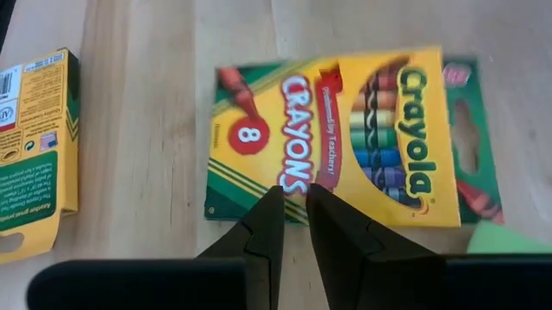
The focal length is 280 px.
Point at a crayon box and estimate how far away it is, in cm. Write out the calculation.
Pixel: (332, 121)
Edges: (211, 136), (449, 136)
Apparent span = 449 − 211 = 238 px
True span ≈ 9.2 cm
Distance = focal length × true span / apparent span = 280 × 9.2 / 238 = 10.8 cm
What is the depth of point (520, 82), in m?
0.118
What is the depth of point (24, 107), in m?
0.155
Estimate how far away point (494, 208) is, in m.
0.102
